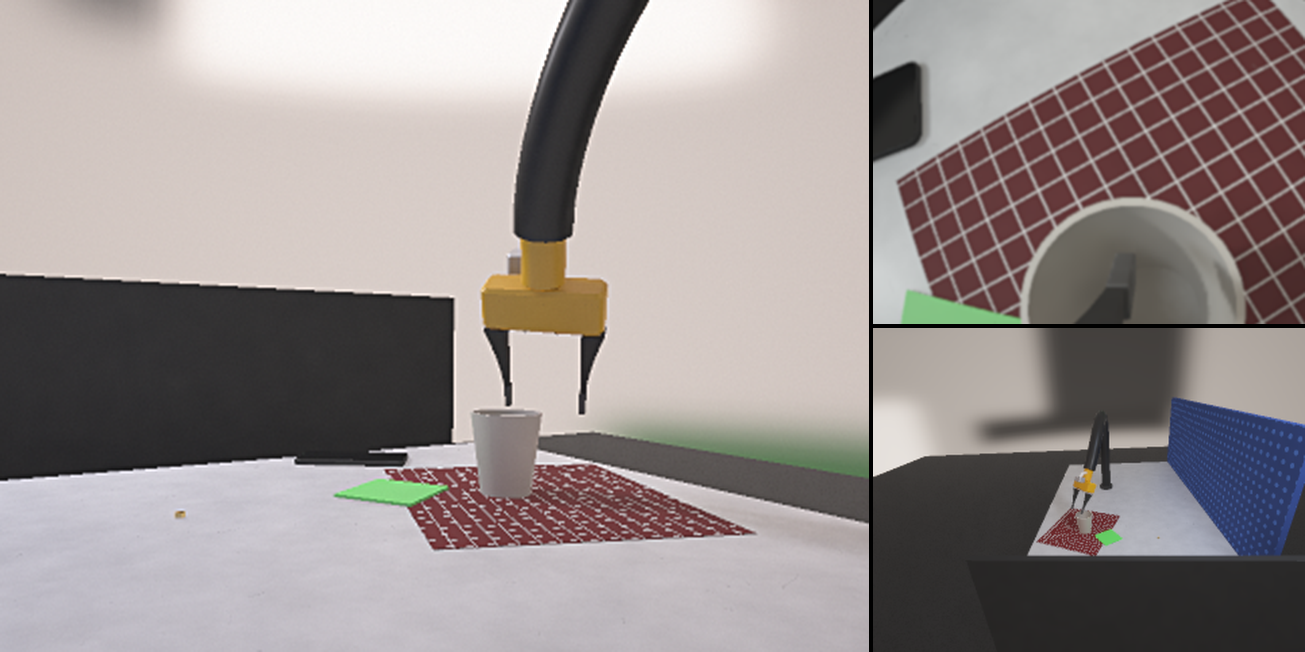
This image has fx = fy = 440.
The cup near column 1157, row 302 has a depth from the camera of 23.5 cm.
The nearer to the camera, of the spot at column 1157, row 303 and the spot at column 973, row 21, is the spot at column 1157, row 303.
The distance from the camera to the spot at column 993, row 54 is 32.8 cm.
